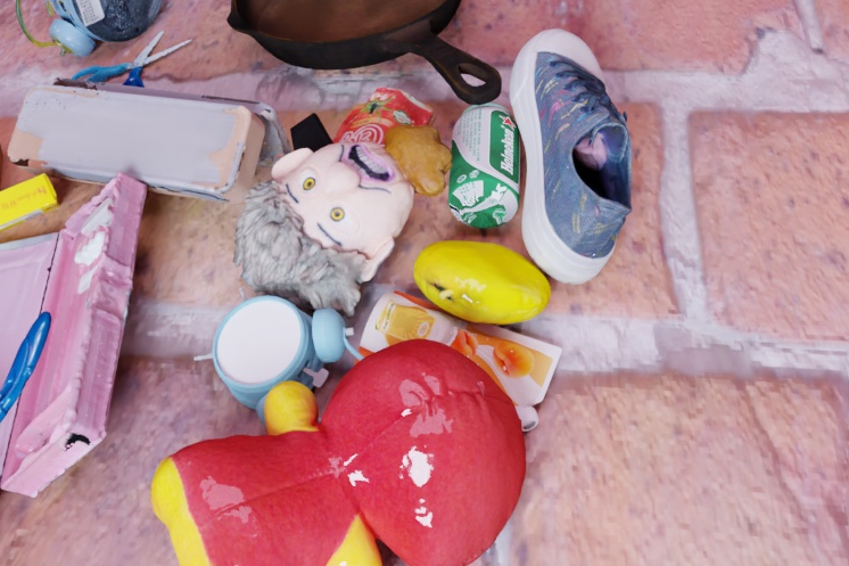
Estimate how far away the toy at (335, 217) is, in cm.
73.8
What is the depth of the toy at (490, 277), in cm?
71.0
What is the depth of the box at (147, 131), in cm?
85.1
